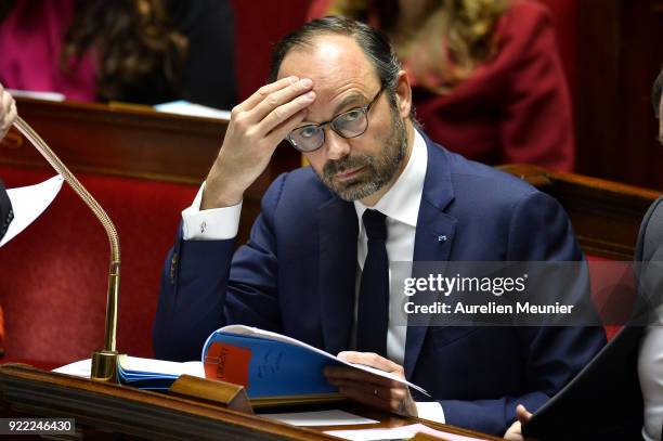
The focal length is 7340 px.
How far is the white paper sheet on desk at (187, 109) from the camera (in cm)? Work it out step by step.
Edge pixels: (154, 105), (230, 115)
Real size parallel to the image plane ~ 10.2 cm
Size in the image = sqrt((230 - 154)**2 + (115 - 105)**2) = 77 px
Distance = focal length * real size / size in the image = 7340 * 10.2 / 77 = 972.3 cm
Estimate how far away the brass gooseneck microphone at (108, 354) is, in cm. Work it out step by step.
Edge pixels: (22, 118), (103, 380)
Real size parallel to the image plane ~ 33.3 cm
Size in the image = sqrt((103 - 22)**2 + (380 - 118)**2) = 274 px
Distance = focal length * real size / size in the image = 7340 * 33.3 / 274 = 892.1 cm
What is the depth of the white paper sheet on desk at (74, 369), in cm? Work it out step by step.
Edge pixels: (52, 369), (90, 371)
Real size parallel to the image plane ~ 4.6 cm
Size in the image = sqrt((90 - 52)**2 + (371 - 369)**2) = 38 px
Distance = focal length * real size / size in the image = 7340 * 4.6 / 38 = 888.5 cm
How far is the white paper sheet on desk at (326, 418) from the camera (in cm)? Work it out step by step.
Edge pixels: (265, 418), (367, 418)
Real size parallel to the image plane ~ 12.4 cm
Size in the image = 367 - 265 = 102 px
Distance = focal length * real size / size in the image = 7340 * 12.4 / 102 = 892.3 cm
